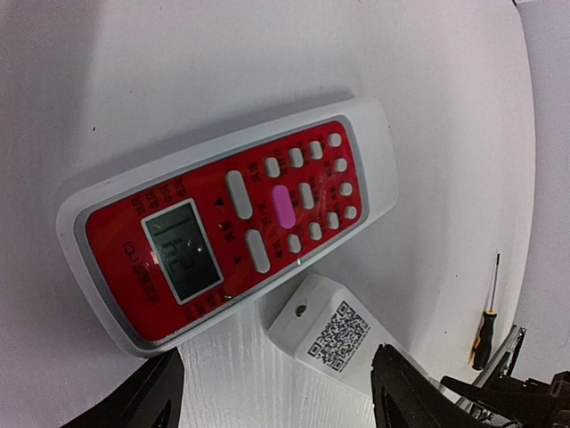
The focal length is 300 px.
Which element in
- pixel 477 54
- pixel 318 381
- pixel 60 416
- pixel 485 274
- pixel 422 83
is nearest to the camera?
pixel 60 416

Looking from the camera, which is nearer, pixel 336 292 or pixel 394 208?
pixel 336 292

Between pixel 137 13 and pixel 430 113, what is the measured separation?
18.0 centimetres

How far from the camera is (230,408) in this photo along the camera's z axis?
11.4 centimetres

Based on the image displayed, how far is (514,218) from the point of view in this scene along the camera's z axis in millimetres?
350

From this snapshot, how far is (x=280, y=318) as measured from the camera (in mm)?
119

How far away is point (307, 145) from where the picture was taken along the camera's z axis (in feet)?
0.33

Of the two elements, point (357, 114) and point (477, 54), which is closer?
point (357, 114)

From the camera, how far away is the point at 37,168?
7.0 cm

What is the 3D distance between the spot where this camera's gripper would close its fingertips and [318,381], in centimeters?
6.8

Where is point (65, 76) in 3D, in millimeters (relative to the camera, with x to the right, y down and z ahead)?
(-64, -40, 70)

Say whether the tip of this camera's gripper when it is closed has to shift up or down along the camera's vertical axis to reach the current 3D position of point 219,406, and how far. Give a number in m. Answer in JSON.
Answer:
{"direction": "down", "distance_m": 0.033}

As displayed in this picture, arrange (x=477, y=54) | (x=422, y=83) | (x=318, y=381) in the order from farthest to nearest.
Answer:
(x=477, y=54)
(x=422, y=83)
(x=318, y=381)

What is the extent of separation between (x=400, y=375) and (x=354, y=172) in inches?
2.98

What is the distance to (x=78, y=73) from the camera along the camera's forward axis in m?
0.07

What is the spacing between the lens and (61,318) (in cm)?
7.6

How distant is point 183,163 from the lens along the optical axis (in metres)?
0.08

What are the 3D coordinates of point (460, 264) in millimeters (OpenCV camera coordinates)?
(161, 49, 231)

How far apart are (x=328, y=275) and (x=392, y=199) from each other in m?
0.05

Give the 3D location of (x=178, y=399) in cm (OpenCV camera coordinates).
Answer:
(-3.4, 6.6, 8.7)

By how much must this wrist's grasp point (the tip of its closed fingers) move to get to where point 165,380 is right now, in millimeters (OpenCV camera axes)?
(-33, -1, -16)

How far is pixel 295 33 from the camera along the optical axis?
114 mm

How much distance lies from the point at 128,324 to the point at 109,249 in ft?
0.07

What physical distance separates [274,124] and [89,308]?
0.09m

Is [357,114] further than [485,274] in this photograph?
No

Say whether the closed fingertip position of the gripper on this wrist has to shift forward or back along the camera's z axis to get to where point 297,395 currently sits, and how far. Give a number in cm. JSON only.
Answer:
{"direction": "forward", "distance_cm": 4.3}

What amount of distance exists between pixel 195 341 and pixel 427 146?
174mm
